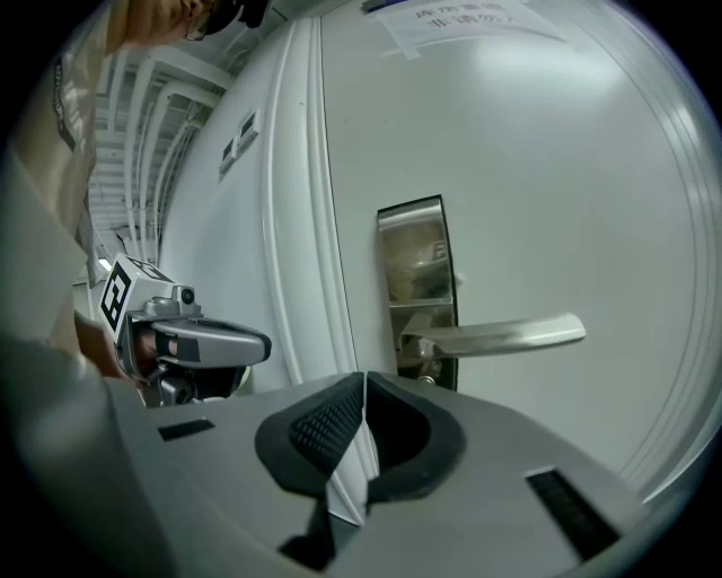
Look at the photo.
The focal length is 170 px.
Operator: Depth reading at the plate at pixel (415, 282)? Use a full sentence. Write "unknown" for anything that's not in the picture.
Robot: The distance from the camera to the plate at pixel (415, 282) is 164 millimeters.
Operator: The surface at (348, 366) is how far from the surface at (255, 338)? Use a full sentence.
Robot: The vector from the surface at (255, 338) to the surface at (348, 366) has a length of 139 millimeters.
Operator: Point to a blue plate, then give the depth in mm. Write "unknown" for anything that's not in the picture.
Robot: unknown
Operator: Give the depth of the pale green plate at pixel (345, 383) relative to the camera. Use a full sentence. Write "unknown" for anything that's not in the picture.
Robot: unknown
